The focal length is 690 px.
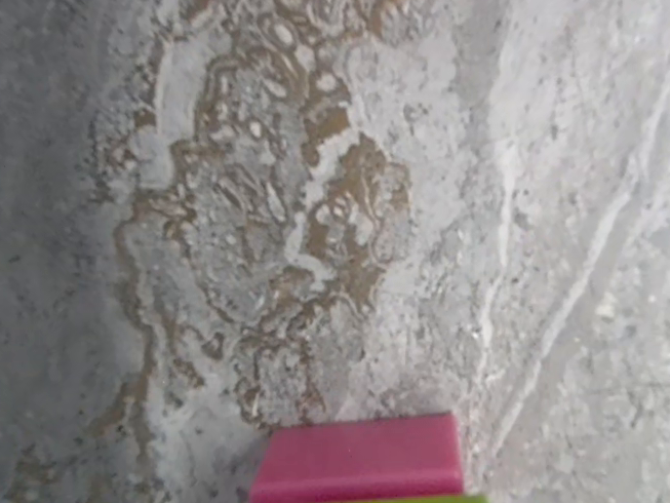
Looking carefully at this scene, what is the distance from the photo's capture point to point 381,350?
11.0cm

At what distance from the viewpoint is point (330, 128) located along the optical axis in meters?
0.105

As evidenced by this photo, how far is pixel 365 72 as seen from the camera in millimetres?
103

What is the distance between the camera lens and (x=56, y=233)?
113mm

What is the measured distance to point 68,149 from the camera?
4.34 inches

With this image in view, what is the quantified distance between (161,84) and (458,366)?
6.1 cm

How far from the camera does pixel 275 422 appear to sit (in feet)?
0.377

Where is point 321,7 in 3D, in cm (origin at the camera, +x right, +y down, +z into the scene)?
(-0.1, -3.2, 10.2)

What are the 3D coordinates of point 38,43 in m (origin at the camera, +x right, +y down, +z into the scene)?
(-0.043, -0.028, 0.108)

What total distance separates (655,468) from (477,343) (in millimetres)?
37

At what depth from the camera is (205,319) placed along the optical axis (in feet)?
0.370

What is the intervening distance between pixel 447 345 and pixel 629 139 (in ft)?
0.131

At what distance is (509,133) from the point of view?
0.334 ft

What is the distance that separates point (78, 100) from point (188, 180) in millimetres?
19

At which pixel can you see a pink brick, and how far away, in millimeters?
(357, 458), 104 millimeters
